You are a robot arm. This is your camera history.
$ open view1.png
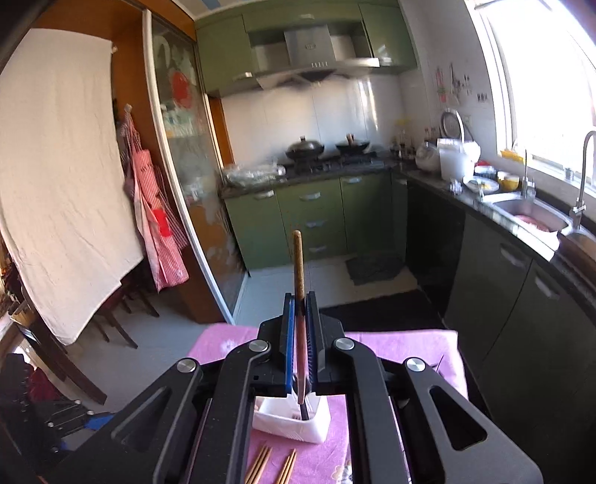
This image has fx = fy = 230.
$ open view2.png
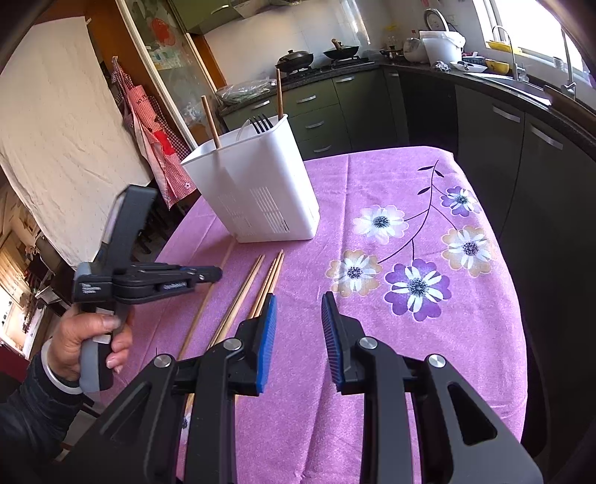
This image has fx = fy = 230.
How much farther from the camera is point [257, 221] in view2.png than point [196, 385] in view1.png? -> 0.25 m
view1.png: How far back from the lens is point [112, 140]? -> 0.85 m
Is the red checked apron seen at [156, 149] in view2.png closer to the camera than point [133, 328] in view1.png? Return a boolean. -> True
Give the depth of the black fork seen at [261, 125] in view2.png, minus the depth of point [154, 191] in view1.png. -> -0.78 m
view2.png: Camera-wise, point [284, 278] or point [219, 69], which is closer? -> Point [284, 278]
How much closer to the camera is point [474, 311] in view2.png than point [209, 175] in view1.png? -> 1.35 m
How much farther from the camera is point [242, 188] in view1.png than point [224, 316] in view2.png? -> 1.40 m
